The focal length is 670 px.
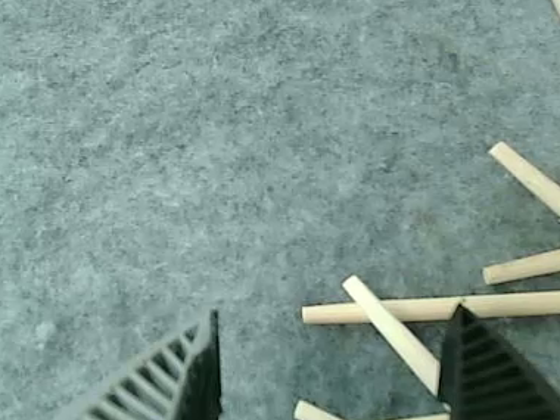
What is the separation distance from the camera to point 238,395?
0.499 feet

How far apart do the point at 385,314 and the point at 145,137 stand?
0.077 m

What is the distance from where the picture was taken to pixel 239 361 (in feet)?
0.507

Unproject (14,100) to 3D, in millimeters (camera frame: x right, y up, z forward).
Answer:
(-72, 30, 181)

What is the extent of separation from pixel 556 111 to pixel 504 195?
28 millimetres

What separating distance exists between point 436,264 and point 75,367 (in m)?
0.088

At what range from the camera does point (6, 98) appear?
0.182 m

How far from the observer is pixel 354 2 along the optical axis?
0.188m

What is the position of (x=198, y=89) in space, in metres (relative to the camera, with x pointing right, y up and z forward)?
(-0.022, 0.033, 0.180)

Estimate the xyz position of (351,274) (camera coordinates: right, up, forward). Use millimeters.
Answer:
(17, -15, 160)

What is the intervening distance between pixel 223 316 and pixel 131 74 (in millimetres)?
72

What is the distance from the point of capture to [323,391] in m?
0.152

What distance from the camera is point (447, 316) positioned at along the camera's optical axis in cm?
15.0

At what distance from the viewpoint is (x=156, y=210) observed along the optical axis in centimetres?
16.8

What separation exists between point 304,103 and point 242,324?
0.061 meters

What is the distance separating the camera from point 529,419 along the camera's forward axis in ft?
0.333

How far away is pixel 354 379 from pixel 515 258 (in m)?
0.048

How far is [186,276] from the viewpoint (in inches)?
6.38
